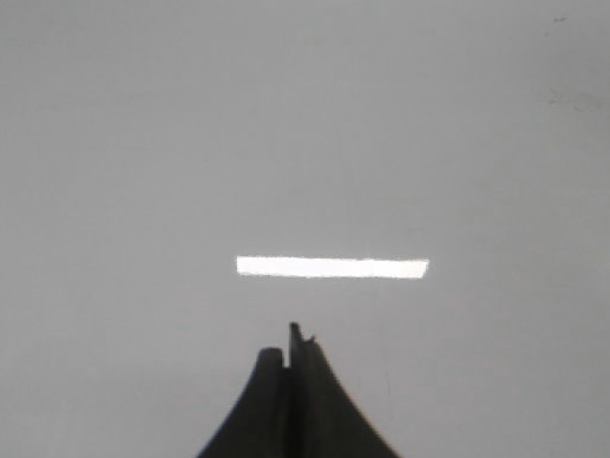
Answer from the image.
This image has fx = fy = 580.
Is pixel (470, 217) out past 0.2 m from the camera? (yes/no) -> yes
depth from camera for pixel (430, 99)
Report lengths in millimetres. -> 397 mm
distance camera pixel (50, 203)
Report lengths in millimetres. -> 373 mm
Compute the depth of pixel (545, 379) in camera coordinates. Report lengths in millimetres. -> 363 mm
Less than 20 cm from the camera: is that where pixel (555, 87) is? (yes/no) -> no
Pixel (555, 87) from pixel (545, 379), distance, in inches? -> 7.6 in
